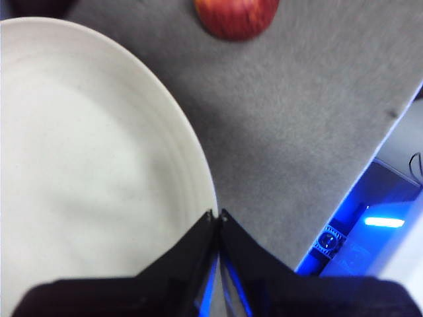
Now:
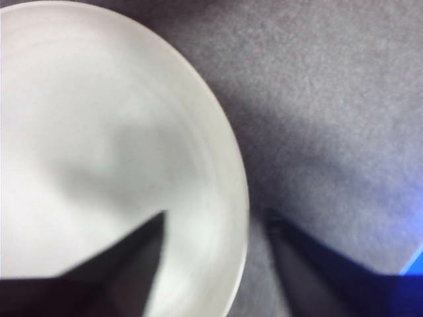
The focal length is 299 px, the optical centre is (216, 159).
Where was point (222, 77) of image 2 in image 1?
[230, 94]
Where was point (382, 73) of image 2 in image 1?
[319, 95]
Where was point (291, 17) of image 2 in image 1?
[270, 63]
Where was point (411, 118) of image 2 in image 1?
[335, 119]
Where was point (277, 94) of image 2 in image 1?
[262, 104]
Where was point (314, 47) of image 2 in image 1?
[283, 79]
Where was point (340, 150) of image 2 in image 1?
[297, 136]
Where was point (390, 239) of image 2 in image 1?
[326, 187]
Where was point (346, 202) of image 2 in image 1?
[301, 166]
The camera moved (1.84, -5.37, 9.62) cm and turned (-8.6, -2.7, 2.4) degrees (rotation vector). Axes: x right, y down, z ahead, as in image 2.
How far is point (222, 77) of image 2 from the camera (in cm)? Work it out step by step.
In image 1: (230, 94)
Lens distortion: small
Corrected for the turn = (230, 94) rotated by (8.6, 2.7, -2.4) degrees = (241, 44)
Parallax in y = 44 - 77 = -33 px
Pixels from centre = 44 - 159 = -115 px
Depth = (focal length * move down - pixels from centre * move ahead) / parallax = (299 * (-5.37) - (-115) * 9.62) / (-33) = (-1605.63 - (-1106.3)) / (-33) = -499.33 / (-33) = 15.1 cm
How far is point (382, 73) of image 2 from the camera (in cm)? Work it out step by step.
In image 1: (319, 95)
Lens distortion: small
Corrected for the turn = (319, 95) rotated by (8.6, 2.7, -2.4) degrees = (336, 40)
Parallax in x = 336 - 382 = -46 px
Pixels from centre = 336 - 216 = 120 px
Depth = (focal length * move right - pixels from centre * move ahead) / parallax = (299 * 1.84 - 120 * 9.62) / (-46) = (550.16 - 1154.4) / (-46) = -604.24 / (-46) = 13.1 cm
